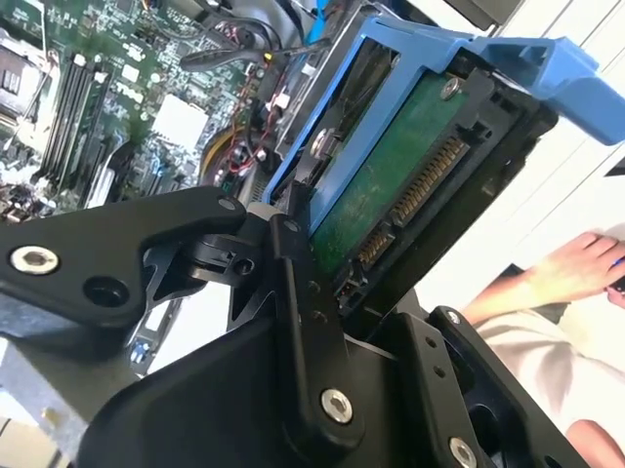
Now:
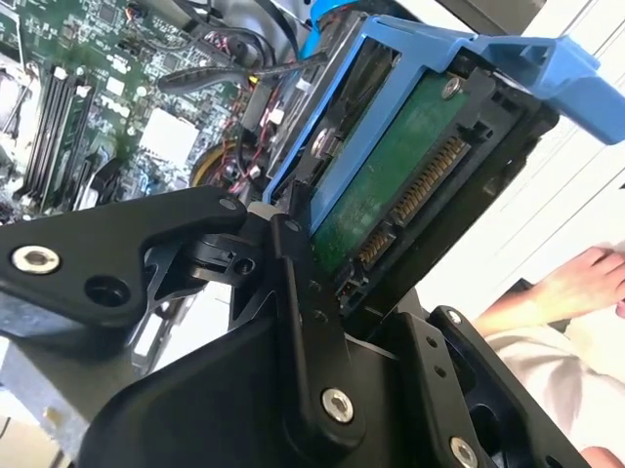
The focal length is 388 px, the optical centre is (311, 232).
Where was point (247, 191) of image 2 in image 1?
[254, 173]
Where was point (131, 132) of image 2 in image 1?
[144, 117]
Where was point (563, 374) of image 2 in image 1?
[555, 358]
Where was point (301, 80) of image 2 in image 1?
[306, 65]
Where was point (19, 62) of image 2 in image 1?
[41, 50]
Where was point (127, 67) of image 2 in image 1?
[142, 55]
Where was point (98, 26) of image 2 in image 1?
[115, 16]
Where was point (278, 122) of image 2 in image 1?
[284, 106]
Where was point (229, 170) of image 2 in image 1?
[237, 153]
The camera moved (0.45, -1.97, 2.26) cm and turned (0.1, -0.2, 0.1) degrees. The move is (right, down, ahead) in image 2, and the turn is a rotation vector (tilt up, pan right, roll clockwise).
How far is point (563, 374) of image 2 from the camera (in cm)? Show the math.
Same point in image 1: (555, 358)
Lens distortion: small
Corrected for the turn = (555, 358) rotated by (-0.1, 0.2, -0.1) degrees = (557, 359)
Shift in y = 359 − 374 = -15 px
Pixels from centre = 359 − 232 = 127 px
Depth = (focal length × move down − pixels from centre × move ahead) / shift = (388 × (-1.97) − 127 × 2.26) / (-15) = (-764.36 − 287.02) / (-15) = -1051.38 / (-15) = 70.1 cm
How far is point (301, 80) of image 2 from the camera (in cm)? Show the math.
Same point in image 1: (306, 65)
Lens distortion: small
Corrected for the turn = (306, 65) rotated by (-0.1, 0.2, -0.1) degrees = (307, 66)
Shift in y = 66 − 80 = -14 px
Pixels from centre = 66 − 232 = -166 px
Depth = (focal length × move down − pixels from centre × move ahead) / shift = (388 × (-1.97) − (-166) × 2.26) / (-14) = (-764.36 − (-375.16)) / (-14) = -389.2 / (-14) = 27.8 cm
